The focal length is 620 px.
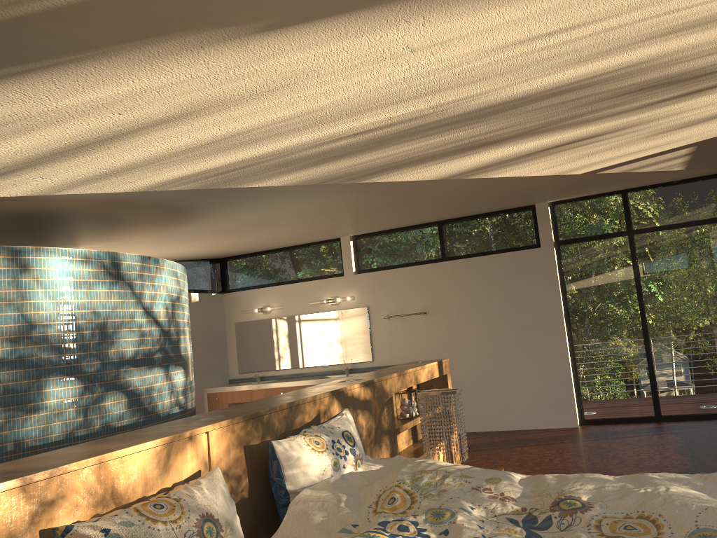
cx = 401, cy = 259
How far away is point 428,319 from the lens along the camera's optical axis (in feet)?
24.0

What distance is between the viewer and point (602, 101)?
10.3 ft

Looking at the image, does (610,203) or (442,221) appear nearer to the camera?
(610,203)

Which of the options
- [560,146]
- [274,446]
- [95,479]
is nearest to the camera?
[95,479]

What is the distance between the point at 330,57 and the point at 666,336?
18.3ft

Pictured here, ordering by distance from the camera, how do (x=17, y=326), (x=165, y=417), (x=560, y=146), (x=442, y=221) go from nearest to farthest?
(x=17, y=326) → (x=165, y=417) → (x=560, y=146) → (x=442, y=221)

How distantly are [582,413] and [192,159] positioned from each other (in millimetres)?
5471

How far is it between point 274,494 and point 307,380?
5006 mm

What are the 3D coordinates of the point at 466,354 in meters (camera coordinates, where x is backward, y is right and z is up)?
(-7.13, 0.75, -1.09)

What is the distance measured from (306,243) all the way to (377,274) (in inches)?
43.9

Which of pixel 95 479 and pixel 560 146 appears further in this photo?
pixel 560 146

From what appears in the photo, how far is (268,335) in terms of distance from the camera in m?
8.07

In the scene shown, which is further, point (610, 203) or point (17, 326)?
point (610, 203)

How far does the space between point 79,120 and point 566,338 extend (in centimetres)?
570

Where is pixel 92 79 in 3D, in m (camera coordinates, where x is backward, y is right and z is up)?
(-1.81, -0.90, 0.53)

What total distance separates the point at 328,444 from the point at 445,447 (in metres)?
1.25

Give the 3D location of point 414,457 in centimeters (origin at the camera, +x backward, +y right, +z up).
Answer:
(-403, 8, -128)

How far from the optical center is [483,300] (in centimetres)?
710

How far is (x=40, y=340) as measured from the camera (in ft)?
8.28

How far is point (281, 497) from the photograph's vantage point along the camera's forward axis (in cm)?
228

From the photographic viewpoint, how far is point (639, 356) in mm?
6574

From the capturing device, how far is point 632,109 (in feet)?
11.2

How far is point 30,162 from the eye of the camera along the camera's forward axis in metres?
2.21
